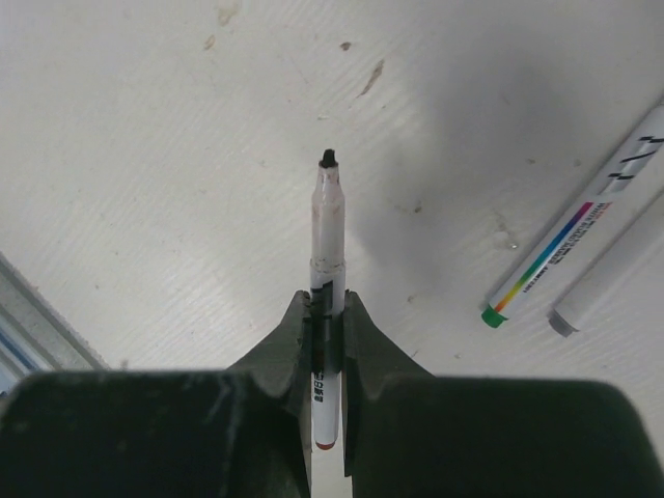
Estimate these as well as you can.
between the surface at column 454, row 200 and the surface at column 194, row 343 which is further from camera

The surface at column 194, row 343.

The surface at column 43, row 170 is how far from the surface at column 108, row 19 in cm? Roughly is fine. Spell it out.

Nine centimetres.

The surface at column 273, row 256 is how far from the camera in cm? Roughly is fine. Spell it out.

Twenty centimetres.

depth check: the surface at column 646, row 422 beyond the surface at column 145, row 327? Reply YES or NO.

NO.

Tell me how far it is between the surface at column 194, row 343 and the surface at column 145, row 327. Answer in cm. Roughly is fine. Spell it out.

Three centimetres.

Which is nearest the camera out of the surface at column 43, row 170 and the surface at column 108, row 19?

The surface at column 108, row 19.

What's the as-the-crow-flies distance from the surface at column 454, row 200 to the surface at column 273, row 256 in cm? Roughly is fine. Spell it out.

Nine centimetres.

